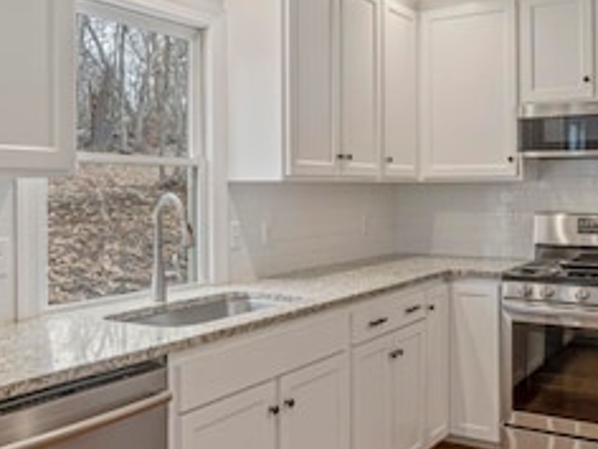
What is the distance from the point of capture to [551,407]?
3.37 metres

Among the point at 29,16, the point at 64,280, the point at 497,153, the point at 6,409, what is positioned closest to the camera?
the point at 6,409

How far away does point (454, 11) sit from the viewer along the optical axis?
396 centimetres

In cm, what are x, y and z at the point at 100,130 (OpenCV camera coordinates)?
(-71, -34, 283)

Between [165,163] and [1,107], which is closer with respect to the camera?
[1,107]

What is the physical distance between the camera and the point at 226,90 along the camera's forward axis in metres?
3.27

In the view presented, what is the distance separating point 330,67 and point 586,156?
1311 mm

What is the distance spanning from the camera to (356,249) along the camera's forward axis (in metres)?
4.14

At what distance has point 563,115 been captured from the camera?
3576 mm

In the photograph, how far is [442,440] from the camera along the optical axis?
3.69 metres

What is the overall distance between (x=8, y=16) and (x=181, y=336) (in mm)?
931

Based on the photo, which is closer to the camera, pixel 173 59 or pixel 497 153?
pixel 173 59

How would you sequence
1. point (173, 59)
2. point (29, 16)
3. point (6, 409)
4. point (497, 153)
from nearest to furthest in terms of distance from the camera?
point (6, 409) < point (29, 16) < point (173, 59) < point (497, 153)

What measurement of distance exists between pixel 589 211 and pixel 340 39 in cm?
161

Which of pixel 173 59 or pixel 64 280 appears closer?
pixel 64 280

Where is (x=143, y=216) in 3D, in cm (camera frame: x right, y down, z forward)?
(-59, -3, 299)

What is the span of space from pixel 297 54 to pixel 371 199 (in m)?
1.35

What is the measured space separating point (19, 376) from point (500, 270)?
2.53 metres

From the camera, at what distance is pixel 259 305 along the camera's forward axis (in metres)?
2.84

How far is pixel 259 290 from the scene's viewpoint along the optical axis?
9.96 ft

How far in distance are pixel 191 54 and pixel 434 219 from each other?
6.03 feet

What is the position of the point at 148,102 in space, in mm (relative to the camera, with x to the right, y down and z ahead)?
(-574, -477, 3015)

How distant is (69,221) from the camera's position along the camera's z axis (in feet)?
8.83
